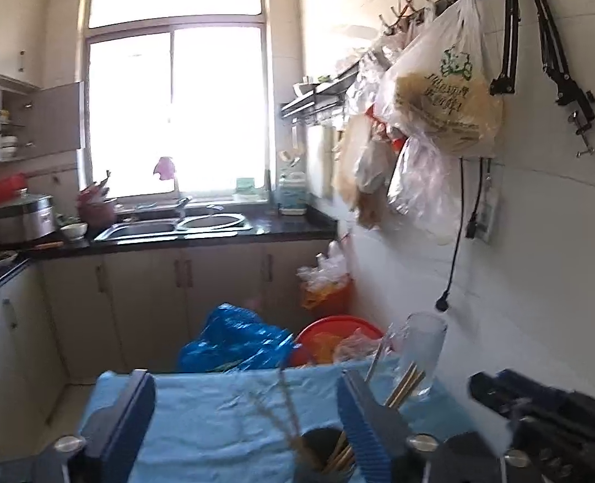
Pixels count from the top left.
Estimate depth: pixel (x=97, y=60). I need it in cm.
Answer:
About 163.7 centimeters.
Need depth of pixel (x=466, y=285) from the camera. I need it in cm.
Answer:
About 74.0 centimeters.
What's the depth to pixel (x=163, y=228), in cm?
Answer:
About 159.9 centimeters.
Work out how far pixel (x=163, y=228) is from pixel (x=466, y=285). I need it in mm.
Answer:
About 1384 millimeters.
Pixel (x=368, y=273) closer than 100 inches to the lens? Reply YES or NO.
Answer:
YES.
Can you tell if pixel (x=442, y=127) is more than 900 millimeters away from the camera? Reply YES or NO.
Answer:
NO.
